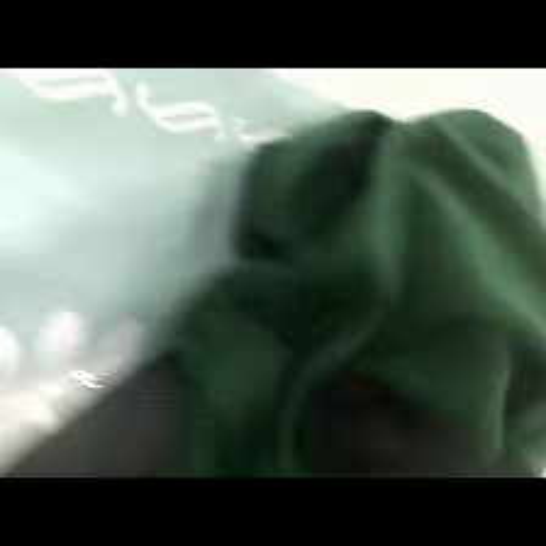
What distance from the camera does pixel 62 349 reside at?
15.0 cm

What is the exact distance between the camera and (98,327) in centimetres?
15.5

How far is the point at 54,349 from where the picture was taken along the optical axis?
0.486 feet

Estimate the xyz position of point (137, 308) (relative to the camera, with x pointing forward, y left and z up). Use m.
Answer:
(0.162, 0.032, -0.007)

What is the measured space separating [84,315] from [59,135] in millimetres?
47

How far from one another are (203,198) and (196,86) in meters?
0.031

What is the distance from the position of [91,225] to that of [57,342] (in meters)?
0.031

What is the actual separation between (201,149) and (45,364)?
0.225 feet

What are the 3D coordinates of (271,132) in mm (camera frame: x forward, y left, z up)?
(172, -5, 44)

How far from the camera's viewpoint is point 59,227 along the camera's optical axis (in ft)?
0.445

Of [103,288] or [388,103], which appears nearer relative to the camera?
[103,288]

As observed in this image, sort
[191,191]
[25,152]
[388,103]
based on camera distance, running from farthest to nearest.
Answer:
[388,103]
[191,191]
[25,152]

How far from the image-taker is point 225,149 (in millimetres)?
162

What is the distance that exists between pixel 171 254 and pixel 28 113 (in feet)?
0.184

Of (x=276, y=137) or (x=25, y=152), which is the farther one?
(x=276, y=137)

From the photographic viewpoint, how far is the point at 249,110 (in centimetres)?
16.2

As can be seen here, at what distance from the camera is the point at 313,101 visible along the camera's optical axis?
0.179m

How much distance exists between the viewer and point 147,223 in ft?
0.501

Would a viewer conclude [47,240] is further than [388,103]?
No

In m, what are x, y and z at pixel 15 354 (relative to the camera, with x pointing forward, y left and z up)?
(0.140, 0.057, -0.017)

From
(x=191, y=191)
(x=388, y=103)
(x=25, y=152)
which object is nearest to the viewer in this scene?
(x=25, y=152)

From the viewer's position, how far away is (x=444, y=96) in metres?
0.229

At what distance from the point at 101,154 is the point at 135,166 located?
0.40 inches
